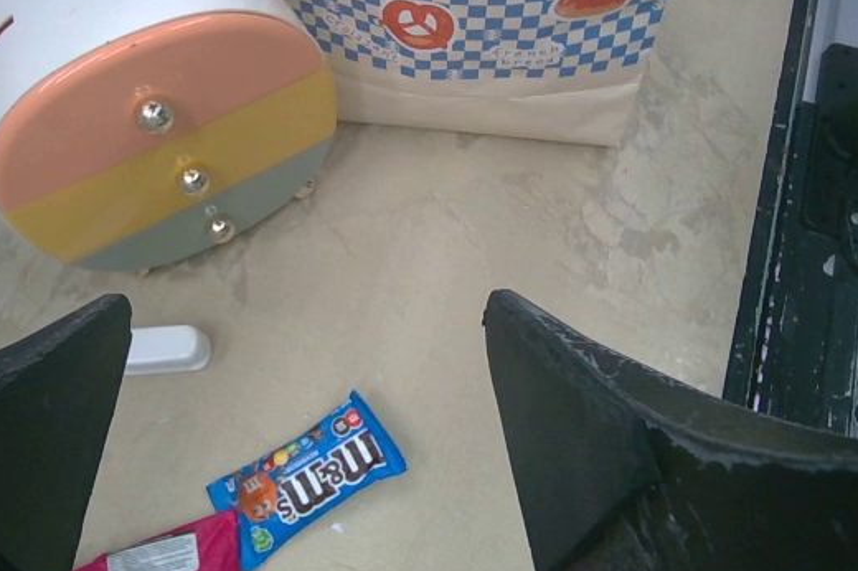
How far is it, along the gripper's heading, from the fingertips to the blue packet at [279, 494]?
Around 6.6 centimetres forward.

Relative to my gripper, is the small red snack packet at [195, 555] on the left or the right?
The small red snack packet at [195, 555]? left.

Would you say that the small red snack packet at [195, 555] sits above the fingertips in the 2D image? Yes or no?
No.

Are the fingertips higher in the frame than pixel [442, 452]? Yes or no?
Yes.

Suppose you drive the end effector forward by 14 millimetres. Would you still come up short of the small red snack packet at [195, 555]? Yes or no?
Yes

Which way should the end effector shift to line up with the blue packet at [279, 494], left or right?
I'm going with left.

